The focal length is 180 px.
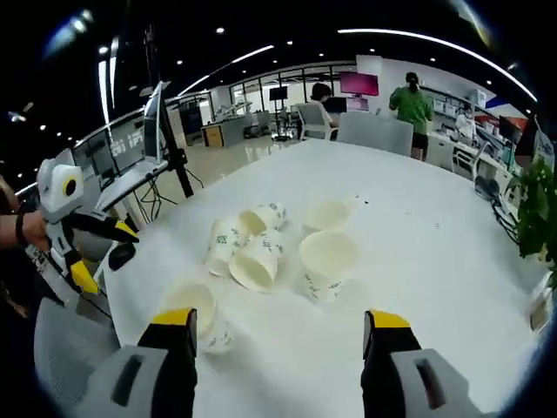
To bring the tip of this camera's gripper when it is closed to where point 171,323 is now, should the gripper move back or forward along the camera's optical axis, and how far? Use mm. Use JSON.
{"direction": "back", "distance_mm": 55}

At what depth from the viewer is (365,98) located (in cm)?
209.3

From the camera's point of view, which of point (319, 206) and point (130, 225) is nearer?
point (319, 206)

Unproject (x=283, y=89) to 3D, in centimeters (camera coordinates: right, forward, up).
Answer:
(8.7, 321.2, 295.7)

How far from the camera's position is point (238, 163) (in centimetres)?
312.2

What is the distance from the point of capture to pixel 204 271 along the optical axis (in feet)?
1.018

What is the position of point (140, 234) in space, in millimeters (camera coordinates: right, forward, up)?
(-419, 436, -31)

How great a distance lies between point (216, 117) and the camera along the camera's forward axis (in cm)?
424.3

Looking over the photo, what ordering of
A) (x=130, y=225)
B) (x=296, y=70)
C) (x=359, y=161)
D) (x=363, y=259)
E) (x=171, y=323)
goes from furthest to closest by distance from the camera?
1. (x=296, y=70)
2. (x=130, y=225)
3. (x=359, y=161)
4. (x=363, y=259)
5. (x=171, y=323)

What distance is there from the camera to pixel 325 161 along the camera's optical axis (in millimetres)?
682

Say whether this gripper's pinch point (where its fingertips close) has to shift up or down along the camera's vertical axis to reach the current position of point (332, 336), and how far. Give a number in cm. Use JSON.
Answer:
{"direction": "down", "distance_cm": 8.9}

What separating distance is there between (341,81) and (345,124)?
6.308 ft

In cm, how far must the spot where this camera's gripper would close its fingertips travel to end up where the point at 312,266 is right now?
7.5

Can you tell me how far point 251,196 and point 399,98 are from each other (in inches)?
85.05

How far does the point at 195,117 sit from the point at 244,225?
6200 millimetres

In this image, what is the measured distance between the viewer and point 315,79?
395.3 centimetres

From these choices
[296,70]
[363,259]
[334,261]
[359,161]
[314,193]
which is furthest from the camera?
[296,70]

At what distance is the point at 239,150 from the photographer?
3.924 m

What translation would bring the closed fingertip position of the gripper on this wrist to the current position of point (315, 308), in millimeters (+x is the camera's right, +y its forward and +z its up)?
(39, 106, -63)

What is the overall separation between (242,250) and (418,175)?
0.693 m

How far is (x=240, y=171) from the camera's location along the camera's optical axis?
699 mm

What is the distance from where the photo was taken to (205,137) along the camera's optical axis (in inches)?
173.18

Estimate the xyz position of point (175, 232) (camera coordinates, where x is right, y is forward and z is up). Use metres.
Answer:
(-0.268, 0.417, -0.022)

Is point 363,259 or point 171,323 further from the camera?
point 363,259

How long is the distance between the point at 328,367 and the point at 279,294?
13.0 centimetres

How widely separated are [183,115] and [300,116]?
15.666 ft

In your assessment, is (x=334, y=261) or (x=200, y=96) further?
(x=200, y=96)
